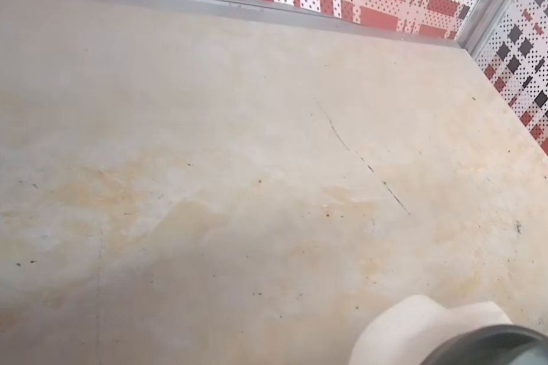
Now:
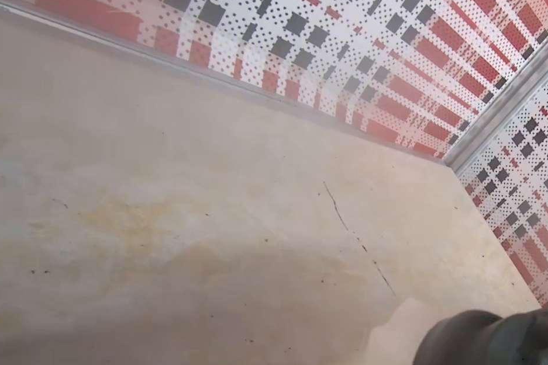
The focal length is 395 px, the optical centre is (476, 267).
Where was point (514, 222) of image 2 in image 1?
[544, 102]
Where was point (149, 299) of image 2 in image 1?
[145, 270]
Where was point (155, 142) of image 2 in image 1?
[116, 91]
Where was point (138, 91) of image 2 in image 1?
[84, 30]
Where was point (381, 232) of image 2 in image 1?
[388, 146]
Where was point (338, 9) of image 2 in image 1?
out of view
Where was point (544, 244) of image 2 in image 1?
out of view
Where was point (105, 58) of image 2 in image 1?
out of view
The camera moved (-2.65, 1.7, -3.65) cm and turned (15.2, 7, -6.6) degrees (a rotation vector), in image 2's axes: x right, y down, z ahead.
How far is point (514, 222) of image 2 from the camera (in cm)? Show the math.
In image 1: (544, 102)
Lens distortion: small, but non-square pixels can throw off triangulation
Depth ≈ 80.7 cm
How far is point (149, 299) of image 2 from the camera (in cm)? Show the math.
In image 1: (145, 270)
Lens distortion: small
With the camera's turn undone = (145, 270) rotated by (-15.2, -7, 6.6) degrees = (38, 337)
Shift in x = 38 − 149 = -111 px
Pixels from centre = 38 − 476 = -438 px
Depth = (focal length × move right − pixels from centre × move ahead) / shift = (395 × (-2.65) − (-438) × (-3.65)) / (-111) = (-1046.75 − 1598.7) / (-111) = -2645.45 / (-111) = 23.8 cm
